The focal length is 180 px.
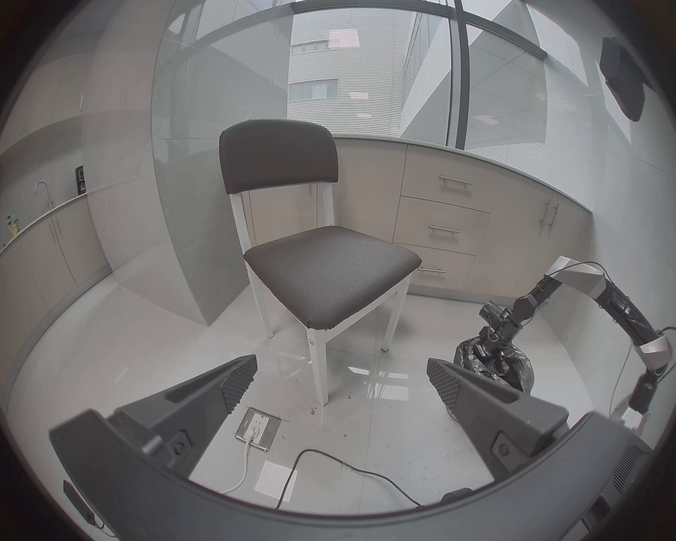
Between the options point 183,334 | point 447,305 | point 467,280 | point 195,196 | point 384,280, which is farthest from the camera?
point 447,305

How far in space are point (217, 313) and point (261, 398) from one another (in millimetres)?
494

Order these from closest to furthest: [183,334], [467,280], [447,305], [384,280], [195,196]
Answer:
[384,280] → [195,196] → [183,334] → [467,280] → [447,305]

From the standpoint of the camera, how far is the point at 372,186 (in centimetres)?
74.5

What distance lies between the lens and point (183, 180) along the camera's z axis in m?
0.498

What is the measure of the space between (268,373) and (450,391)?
27.37 inches

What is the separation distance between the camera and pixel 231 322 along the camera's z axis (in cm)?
78.5

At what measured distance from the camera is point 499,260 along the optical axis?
0.771 metres

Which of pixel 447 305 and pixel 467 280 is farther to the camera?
pixel 447 305

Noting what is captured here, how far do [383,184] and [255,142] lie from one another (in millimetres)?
538

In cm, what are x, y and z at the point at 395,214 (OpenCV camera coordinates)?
(26.1, -25.3, 78.8)

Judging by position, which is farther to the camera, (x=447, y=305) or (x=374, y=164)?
(x=447, y=305)

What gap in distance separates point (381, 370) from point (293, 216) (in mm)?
803

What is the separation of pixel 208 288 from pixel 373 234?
821 millimetres

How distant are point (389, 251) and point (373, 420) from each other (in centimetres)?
53.4

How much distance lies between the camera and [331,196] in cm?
66.7

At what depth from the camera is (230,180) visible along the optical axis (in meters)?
0.389

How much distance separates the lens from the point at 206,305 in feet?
2.355

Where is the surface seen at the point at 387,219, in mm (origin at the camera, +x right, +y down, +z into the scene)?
(226, -232, 809)

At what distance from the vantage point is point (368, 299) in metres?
0.339

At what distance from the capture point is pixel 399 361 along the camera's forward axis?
670 millimetres

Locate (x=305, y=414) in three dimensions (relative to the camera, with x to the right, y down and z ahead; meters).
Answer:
(-0.107, 0.463, 0.484)
